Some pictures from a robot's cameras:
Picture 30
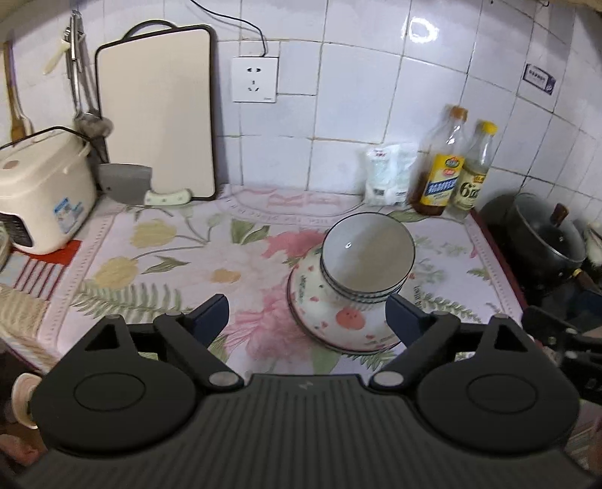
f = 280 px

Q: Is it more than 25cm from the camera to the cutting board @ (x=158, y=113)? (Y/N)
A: Y.
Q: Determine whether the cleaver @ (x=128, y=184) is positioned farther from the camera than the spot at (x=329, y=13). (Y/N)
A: Y.
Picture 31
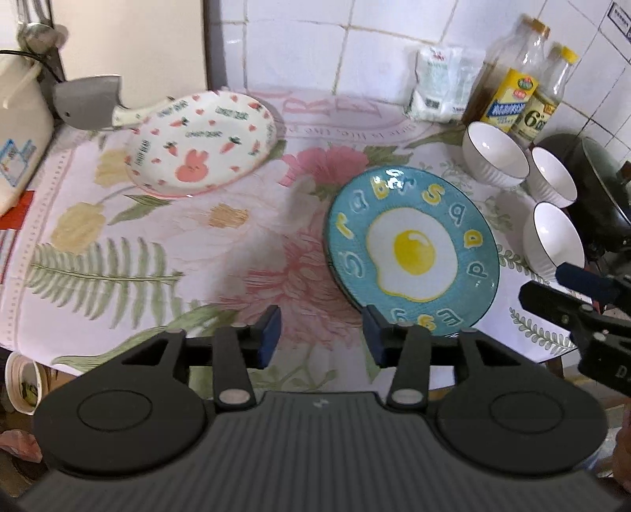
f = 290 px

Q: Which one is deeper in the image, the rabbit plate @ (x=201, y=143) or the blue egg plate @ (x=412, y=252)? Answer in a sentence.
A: Of the blue egg plate @ (x=412, y=252) and the rabbit plate @ (x=201, y=143), the one farther from the camera is the rabbit plate.
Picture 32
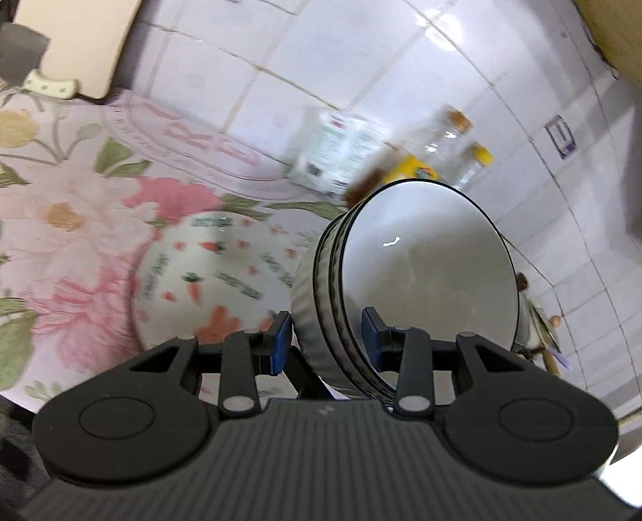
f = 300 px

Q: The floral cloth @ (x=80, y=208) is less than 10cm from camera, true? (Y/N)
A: N.
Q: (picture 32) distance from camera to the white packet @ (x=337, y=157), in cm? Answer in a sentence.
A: Along the camera's viewing axis, the white packet @ (x=337, y=157) is 46.3cm out.
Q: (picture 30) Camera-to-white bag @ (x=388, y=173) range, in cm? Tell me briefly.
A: Measured from the camera, the white bag @ (x=388, y=173) is 58.2cm away.
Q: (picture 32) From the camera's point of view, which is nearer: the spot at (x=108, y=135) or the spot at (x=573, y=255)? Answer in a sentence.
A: Of the spot at (x=573, y=255) and the spot at (x=108, y=135), the one nearer the lens is the spot at (x=108, y=135).
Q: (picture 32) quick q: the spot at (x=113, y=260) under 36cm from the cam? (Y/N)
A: Y.
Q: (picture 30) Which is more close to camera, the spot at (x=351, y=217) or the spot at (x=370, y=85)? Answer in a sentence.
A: Of the two, the spot at (x=351, y=217) and the spot at (x=370, y=85), the one nearest the camera is the spot at (x=351, y=217).
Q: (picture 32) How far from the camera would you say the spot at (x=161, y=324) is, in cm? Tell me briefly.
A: The spot at (x=161, y=324) appears at a camera distance of 22.4cm.
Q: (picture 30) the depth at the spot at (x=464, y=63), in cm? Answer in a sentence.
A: The distance between the lens and the spot at (x=464, y=63) is 43.3cm.
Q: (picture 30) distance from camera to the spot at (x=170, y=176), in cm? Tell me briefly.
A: The spot at (x=170, y=176) sits 56.2cm from the camera.
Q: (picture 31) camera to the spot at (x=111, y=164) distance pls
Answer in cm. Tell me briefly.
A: The depth at the spot at (x=111, y=164) is 33.8cm.
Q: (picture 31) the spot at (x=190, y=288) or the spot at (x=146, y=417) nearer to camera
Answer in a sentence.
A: Of the spot at (x=190, y=288) and the spot at (x=146, y=417), the shallower in depth is the spot at (x=146, y=417).
